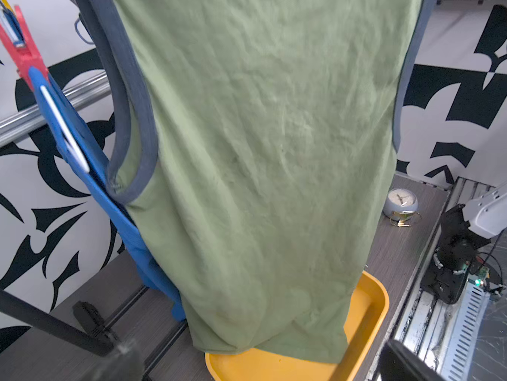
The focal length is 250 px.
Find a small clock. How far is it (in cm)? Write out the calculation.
Location: (402, 200)
Edge pixels: (396, 223), (407, 190)
Apparent size = sqrt((407 - 396)**2 + (223 - 190)**2) = 35 px
Real size ~ 9.4 cm
Distance from the camera = focal length * real size / apparent size = 250 * 9.4 / 35 = 67.1 cm
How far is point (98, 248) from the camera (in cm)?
74.1
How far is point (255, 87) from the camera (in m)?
0.233
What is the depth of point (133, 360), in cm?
8.5
